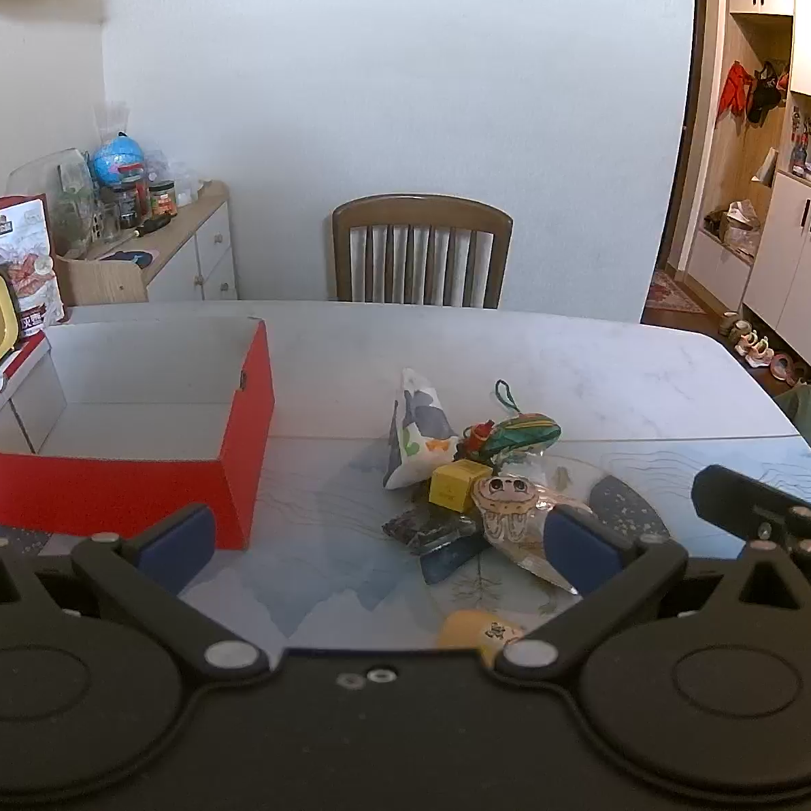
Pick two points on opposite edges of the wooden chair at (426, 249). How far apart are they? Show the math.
True span ~ 45.0 cm
Endpoints: (330, 245), (507, 254)
Apparent span = sqrt((507 - 330)**2 + (254 - 245)**2) = 177 px
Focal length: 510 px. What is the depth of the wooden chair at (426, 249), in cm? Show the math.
Depth = focal length * true span / apparent span = 510 * 45.0 / 177 = 129.7 cm
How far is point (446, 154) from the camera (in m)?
1.242
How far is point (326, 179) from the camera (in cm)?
127.9
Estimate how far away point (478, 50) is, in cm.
107.1
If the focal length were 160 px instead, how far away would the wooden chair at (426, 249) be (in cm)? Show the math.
Depth = focal length * true span / apparent span = 160 * 45.0 / 177 = 40.7 cm
